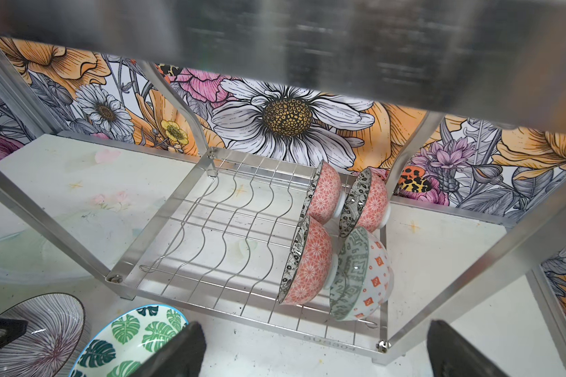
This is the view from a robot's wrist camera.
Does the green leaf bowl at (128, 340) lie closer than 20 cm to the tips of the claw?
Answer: No.
